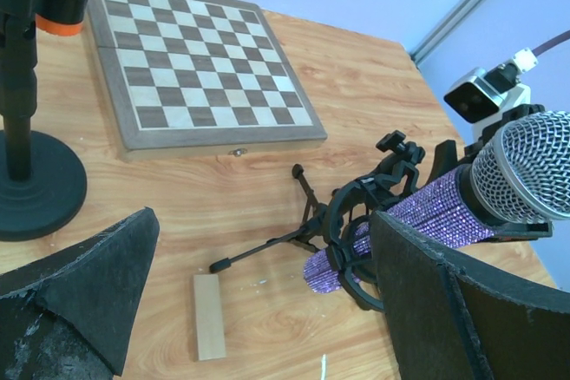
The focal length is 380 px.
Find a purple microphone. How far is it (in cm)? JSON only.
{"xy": [543, 171], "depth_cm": 17.1}
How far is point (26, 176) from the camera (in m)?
0.319
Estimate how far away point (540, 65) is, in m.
0.749
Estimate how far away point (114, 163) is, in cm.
39.4
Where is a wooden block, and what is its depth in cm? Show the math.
Position in the image: (208, 306)
Edges: (206, 274), (212, 359)
Size in pixels = √((212 - 206)² + (359 - 274)²) = 85 px
True size ≈ 7.5 cm
Depth = focal length × true size / size in pixels = 380 × 7.5 / 85 = 33.5 cm
